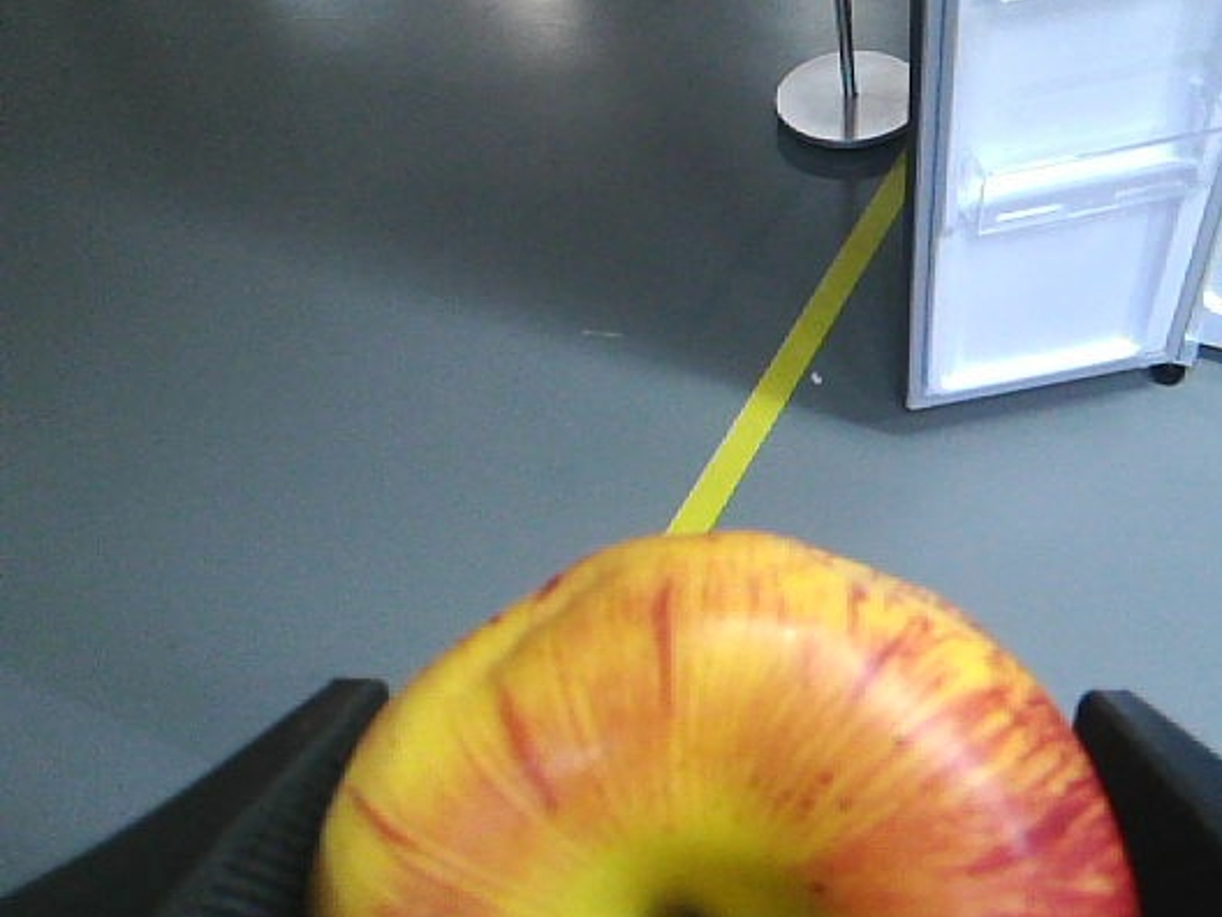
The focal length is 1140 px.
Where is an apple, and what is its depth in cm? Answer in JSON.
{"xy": [727, 809], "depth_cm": 9.0}
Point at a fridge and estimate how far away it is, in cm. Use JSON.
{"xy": [1174, 158], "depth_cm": 127.3}
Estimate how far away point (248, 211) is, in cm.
211.8
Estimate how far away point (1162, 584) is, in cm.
141.2
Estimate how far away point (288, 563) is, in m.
1.588
